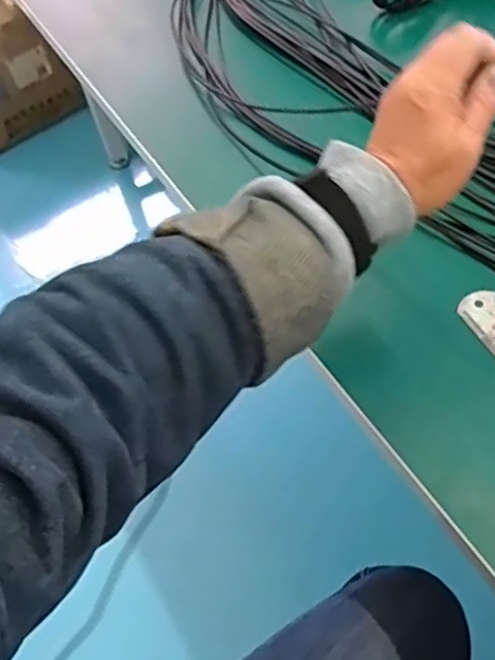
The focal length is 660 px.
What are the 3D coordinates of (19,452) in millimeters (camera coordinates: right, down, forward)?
(-77, 42, 243)

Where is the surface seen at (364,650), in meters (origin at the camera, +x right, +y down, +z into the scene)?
(0.091, 0.243, 0.495)

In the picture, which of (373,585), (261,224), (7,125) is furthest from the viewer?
(7,125)

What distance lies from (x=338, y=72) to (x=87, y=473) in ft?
1.772

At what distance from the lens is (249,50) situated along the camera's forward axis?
74.0cm

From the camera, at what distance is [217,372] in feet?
1.122

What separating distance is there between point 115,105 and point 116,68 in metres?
0.079

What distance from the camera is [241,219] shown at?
34.6 centimetres

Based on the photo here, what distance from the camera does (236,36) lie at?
2.470 feet

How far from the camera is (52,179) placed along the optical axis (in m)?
2.170

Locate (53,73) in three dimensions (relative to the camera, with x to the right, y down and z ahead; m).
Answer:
(-0.547, -0.744, 2.003)

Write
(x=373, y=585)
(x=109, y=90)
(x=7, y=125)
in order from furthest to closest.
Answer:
(x=7, y=125) > (x=109, y=90) > (x=373, y=585)

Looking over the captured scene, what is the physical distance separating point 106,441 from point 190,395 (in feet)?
0.234

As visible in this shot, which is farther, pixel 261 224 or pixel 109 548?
pixel 109 548

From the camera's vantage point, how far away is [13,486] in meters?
0.246

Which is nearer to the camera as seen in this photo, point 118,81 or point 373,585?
point 373,585

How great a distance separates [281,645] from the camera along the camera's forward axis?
0.516 m

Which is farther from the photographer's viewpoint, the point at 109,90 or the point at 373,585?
the point at 109,90

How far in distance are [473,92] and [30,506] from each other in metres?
0.302

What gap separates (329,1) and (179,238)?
56.0 cm

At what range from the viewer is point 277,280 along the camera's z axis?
334mm

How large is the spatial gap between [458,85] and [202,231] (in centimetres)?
16.0

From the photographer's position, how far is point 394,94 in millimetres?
373
